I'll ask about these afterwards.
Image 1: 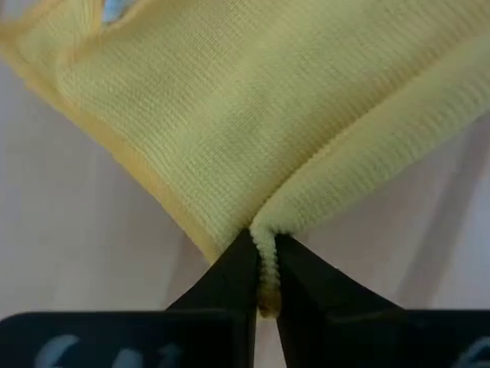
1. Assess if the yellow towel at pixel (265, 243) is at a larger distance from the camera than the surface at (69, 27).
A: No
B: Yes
A
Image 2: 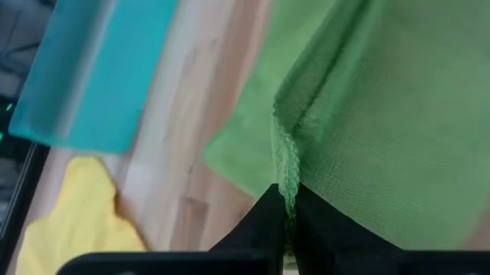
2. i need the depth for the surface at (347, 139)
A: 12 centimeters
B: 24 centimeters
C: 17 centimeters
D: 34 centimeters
C
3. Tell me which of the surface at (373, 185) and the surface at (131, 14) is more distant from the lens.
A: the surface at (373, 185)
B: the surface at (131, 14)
B
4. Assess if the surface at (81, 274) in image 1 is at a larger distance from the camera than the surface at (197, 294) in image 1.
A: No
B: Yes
B
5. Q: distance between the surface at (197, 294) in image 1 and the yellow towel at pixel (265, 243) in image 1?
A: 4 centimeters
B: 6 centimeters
A
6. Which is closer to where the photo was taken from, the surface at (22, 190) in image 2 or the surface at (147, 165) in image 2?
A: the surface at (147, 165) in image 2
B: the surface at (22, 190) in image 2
A
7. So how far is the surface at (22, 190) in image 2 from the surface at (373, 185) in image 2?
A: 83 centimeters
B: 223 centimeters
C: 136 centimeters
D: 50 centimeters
D
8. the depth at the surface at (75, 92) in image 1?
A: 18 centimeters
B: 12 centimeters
B
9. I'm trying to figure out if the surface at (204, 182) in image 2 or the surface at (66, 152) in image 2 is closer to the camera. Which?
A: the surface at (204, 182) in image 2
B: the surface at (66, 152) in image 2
A
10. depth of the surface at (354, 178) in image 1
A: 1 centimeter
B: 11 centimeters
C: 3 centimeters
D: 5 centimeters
B
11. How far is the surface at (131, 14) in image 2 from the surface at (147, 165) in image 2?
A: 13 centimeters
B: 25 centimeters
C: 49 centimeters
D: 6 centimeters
B
